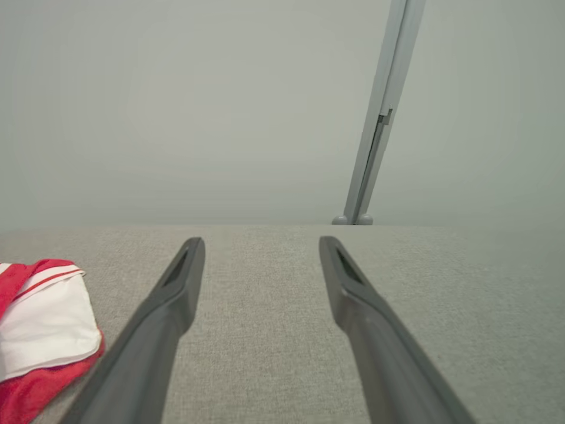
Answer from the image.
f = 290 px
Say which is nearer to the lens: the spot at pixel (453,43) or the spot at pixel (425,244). the spot at pixel (425,244)
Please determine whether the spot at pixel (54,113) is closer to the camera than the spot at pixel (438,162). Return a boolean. true
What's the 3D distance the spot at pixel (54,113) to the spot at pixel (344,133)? 60.1 centimeters
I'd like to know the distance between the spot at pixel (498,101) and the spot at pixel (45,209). 107.5 centimeters
